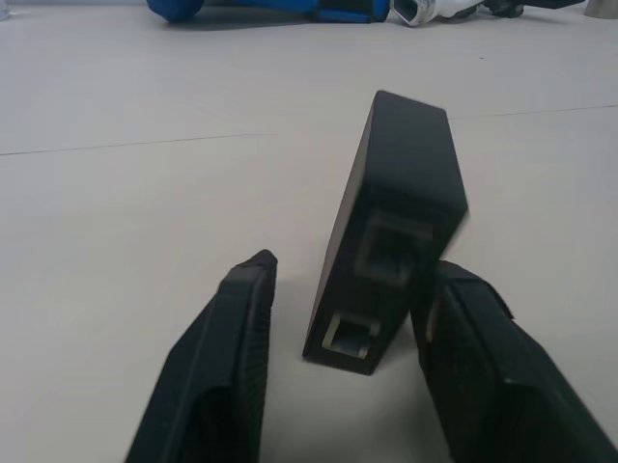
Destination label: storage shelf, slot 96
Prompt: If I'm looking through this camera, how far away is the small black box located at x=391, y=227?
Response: Approx. 0.074 m.

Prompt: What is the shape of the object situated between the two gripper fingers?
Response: A rectangular block

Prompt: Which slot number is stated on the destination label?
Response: The destination label states slot 96.

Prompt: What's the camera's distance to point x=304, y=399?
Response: Approx. 0.093 m.

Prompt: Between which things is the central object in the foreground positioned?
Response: Between the two gripper fingers

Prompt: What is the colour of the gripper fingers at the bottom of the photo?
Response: Black

